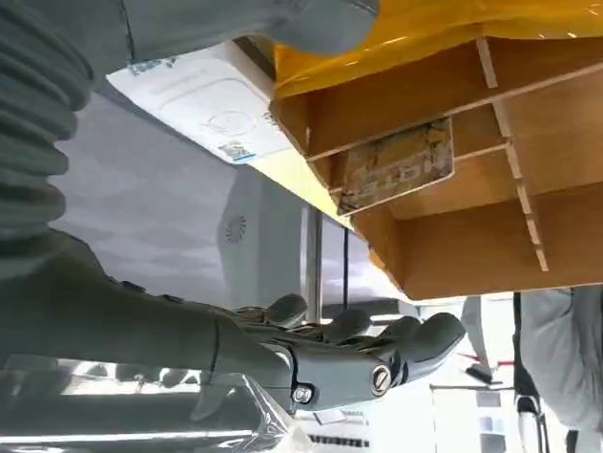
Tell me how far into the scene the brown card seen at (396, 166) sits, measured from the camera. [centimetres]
17.1 centimetres
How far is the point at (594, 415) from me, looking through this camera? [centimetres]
69.9 centimetres
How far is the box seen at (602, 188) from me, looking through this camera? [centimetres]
22.8 centimetres
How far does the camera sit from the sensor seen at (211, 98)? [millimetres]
254 millimetres
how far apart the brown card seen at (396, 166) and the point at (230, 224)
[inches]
48.0 inches
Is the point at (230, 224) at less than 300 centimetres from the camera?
yes
